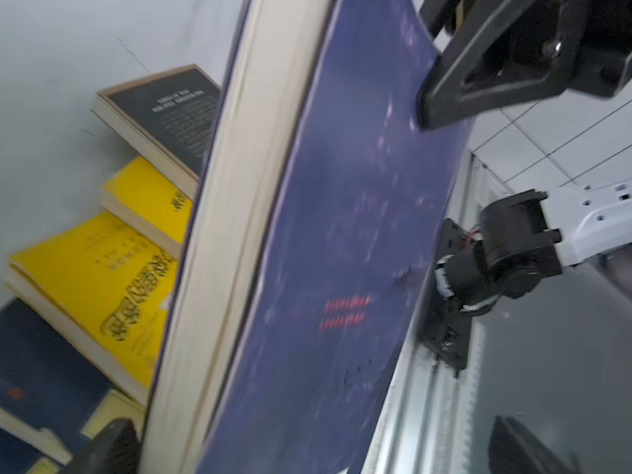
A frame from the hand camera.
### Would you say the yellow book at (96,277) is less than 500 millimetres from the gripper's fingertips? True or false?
True.

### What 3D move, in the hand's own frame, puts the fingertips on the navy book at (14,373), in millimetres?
left by 162; down by 86; forward by 96

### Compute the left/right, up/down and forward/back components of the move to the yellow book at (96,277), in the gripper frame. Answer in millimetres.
left by 142; down by 70; forward by 158

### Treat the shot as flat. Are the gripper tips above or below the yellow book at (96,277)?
Below.

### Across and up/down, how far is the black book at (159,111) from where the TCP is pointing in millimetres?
left by 134; up by 2

